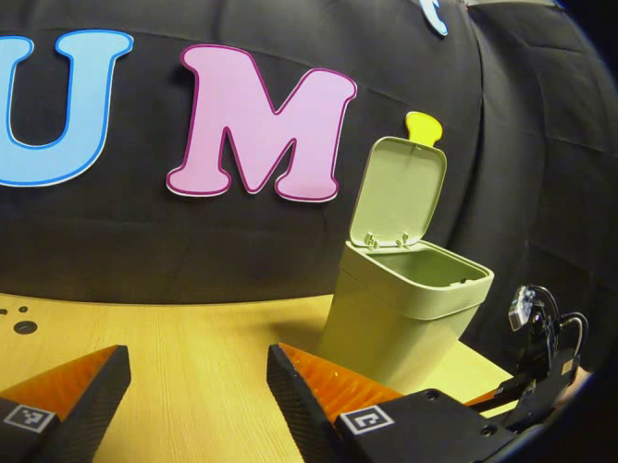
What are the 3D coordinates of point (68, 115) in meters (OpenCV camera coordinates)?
(-0.338, -0.201, 0.297)

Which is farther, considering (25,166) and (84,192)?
(84,192)

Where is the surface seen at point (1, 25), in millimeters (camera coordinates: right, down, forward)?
(-410, -372, 144)

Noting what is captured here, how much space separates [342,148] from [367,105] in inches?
5.35

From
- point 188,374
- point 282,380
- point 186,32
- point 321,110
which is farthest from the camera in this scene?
point 321,110

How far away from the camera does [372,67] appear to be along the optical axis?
0.59m

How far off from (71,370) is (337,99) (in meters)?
0.63

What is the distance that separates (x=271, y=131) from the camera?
1.709ft

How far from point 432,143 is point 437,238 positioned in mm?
369

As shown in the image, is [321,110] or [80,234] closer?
[80,234]

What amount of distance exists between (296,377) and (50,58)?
52.0 cm

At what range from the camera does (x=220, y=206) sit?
0.54m

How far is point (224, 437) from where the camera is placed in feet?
1.03

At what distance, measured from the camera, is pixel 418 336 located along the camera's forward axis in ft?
1.15

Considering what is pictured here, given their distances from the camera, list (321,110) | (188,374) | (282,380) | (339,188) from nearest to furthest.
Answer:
(282,380)
(188,374)
(321,110)
(339,188)

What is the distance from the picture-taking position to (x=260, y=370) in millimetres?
485

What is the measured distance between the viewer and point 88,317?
0.47 meters

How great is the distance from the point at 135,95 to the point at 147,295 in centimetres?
46.5

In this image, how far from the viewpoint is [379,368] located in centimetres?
37.7

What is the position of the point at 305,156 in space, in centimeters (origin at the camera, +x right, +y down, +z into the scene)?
(-0.1, -16.7, 58.0)

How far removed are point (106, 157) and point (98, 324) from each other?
387mm

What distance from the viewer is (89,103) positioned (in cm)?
30.9

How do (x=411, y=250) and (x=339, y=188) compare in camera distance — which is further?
(x=339, y=188)
